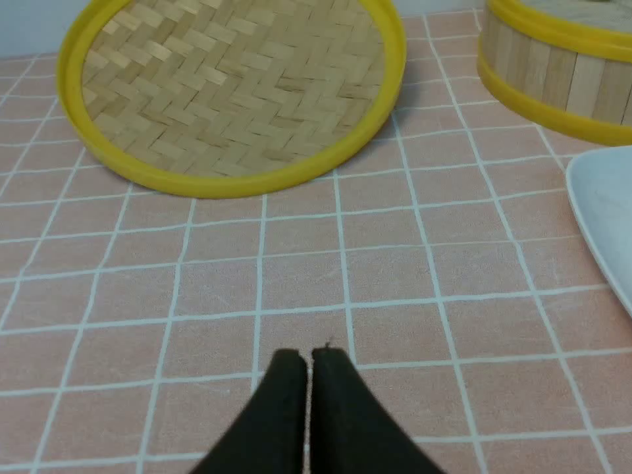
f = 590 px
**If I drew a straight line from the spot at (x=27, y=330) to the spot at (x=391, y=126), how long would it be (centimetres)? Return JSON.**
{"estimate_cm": 27.8}

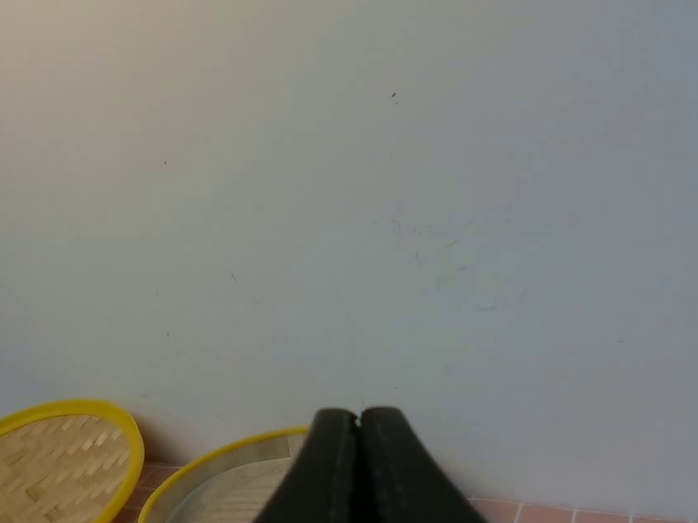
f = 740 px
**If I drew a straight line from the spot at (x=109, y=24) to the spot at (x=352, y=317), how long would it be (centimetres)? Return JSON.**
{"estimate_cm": 29.2}

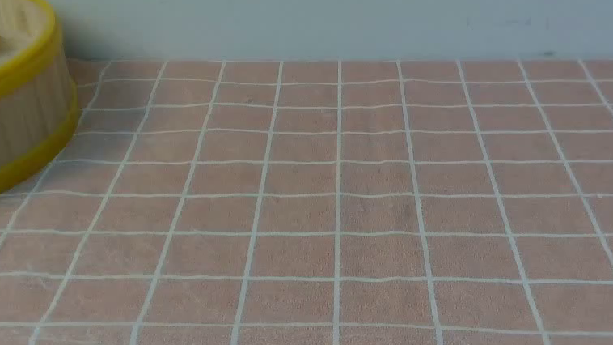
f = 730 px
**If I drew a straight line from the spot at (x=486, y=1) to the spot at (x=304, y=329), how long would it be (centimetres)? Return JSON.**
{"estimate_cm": 35.1}

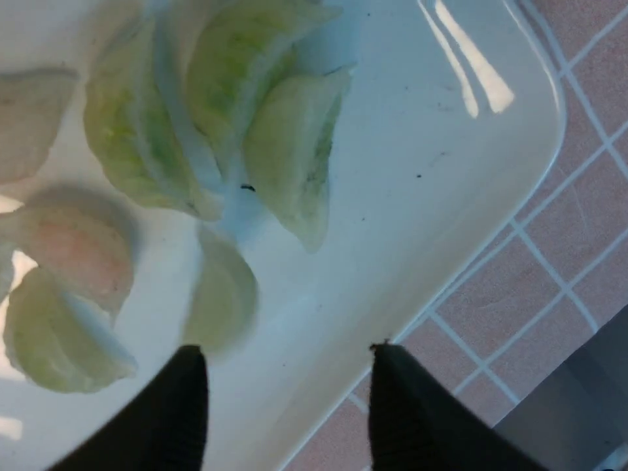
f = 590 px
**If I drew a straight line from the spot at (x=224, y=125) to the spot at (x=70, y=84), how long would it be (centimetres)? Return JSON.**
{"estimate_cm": 4.3}

